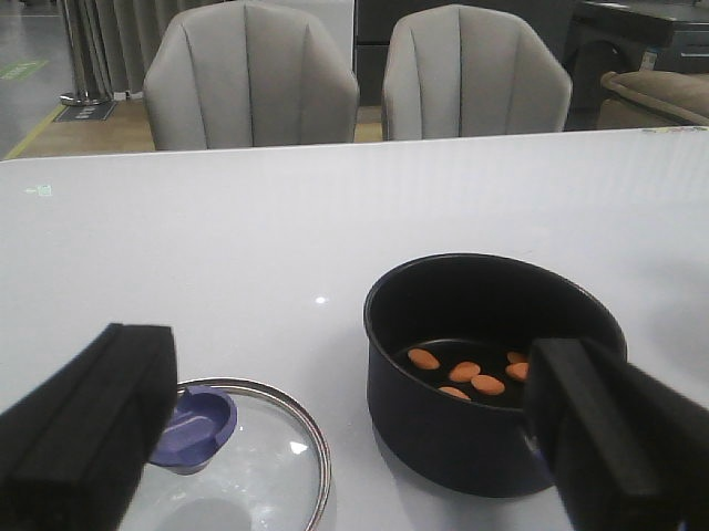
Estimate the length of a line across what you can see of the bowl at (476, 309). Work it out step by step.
Real size ≈ 17.5 cm
Edge pixels: (413, 468), (531, 264)
Size in the image = √((531 - 413)² + (468 - 264)²) = 236 px
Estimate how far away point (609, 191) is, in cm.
77.1
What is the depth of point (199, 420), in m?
0.334
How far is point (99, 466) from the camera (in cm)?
7.1
